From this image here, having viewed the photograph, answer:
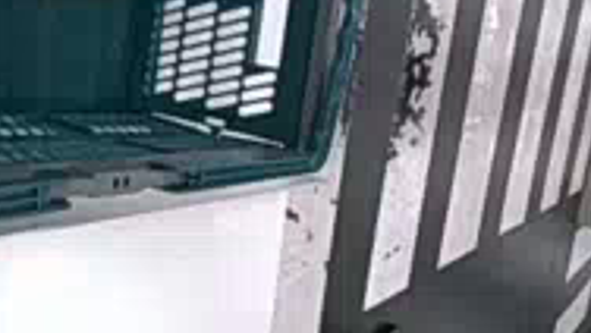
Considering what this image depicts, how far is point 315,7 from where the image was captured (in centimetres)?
40.2

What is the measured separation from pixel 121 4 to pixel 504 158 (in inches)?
140.86

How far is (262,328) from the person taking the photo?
689 mm

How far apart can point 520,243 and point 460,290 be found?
43.06 inches

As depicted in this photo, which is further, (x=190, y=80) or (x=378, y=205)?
(x=378, y=205)

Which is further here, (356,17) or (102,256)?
(102,256)

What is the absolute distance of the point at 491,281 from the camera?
13.717ft

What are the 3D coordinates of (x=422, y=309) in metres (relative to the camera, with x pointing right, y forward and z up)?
(0.624, 3.265, -0.698)

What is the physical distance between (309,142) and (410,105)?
2.280 metres

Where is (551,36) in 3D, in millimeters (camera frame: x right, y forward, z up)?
(1568, 4031, 802)

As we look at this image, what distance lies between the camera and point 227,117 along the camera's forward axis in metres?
0.452

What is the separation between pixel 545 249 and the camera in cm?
535.0

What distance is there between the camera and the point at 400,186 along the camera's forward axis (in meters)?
2.734

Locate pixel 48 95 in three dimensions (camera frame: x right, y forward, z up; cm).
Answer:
(-14.9, 43.7, 4.3)

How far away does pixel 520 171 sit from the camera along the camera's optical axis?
4142mm

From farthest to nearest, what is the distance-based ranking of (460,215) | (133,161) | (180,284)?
(460,215) → (180,284) → (133,161)

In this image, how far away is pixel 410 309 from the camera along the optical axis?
10.284 feet

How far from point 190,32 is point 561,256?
6.048 metres

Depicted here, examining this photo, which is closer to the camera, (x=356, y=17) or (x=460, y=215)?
(x=356, y=17)

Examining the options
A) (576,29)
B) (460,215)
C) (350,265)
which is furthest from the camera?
(576,29)

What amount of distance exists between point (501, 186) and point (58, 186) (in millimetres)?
3828

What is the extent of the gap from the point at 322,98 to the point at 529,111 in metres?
3.890

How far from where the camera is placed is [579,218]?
244.00 inches
